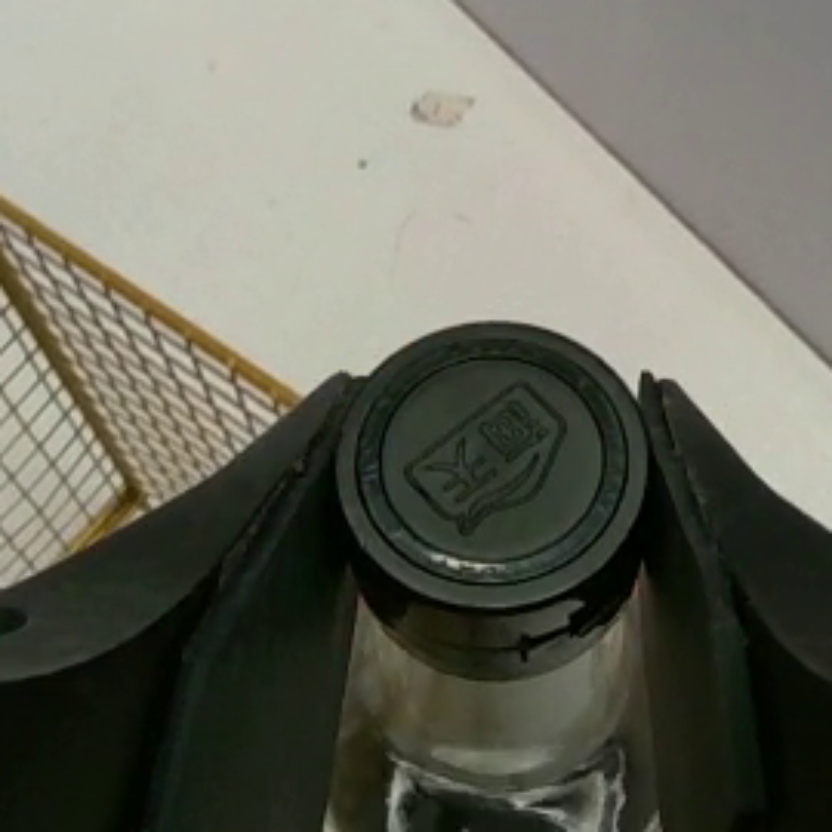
Q: Checking: how far is the black cap at (497,457) from my camera right now in inches? Return JSON.
A: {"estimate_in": 4.6}
Q: Determine whether the black cap at (497,457) is narrower than 1.8 in. Return JSON.
A: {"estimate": true}
